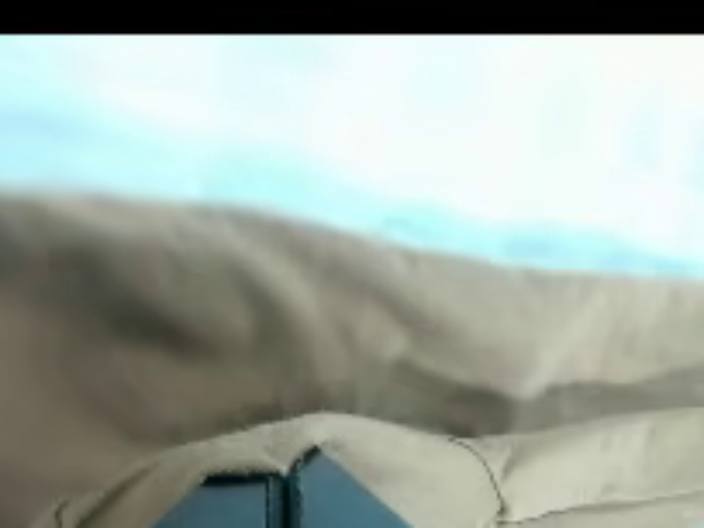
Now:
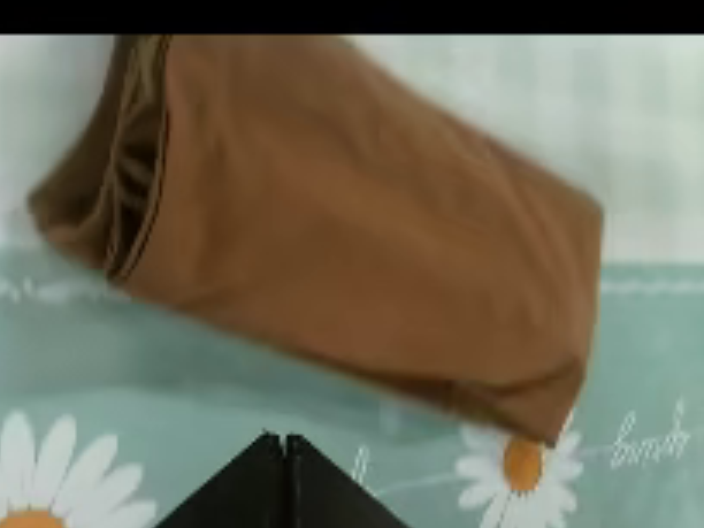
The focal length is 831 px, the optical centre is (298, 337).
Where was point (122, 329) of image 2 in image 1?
out of view
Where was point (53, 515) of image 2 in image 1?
out of view
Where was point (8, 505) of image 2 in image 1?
out of view
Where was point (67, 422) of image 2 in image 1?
out of view
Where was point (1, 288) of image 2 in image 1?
out of view
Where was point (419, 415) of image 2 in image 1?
out of view
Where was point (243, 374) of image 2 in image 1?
out of view
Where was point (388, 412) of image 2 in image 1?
out of view
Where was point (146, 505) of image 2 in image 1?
out of view
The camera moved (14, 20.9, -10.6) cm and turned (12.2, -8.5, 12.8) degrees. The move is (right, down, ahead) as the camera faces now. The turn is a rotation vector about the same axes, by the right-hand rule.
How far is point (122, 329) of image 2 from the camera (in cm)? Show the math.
In image 1: out of view, so can't triangulate
Estimated depth ~ 37.4 cm
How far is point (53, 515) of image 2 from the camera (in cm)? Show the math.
In image 1: out of view, so can't triangulate
Estimated depth ~ 35.0 cm
